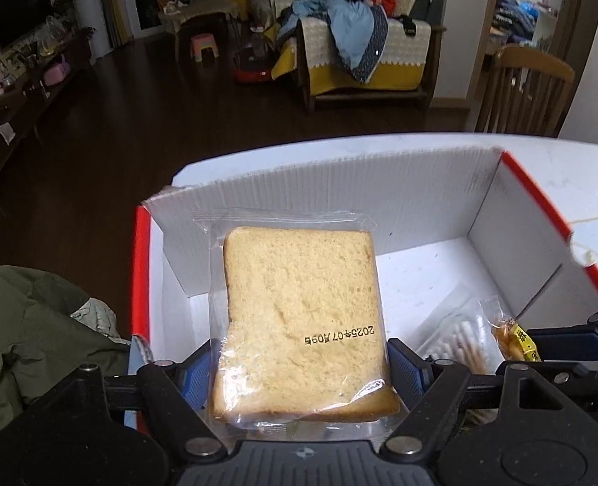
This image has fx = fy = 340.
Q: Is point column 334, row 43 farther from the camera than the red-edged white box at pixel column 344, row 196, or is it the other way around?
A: Point column 334, row 43.
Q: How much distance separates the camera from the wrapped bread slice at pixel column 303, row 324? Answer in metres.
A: Roughly 0.141 metres.
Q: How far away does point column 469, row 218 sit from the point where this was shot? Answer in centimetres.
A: Roughly 29.9 centimetres.
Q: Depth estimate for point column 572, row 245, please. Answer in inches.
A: Roughly 7.3 inches.
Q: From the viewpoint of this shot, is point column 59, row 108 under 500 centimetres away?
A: Yes.
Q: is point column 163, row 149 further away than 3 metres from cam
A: No.
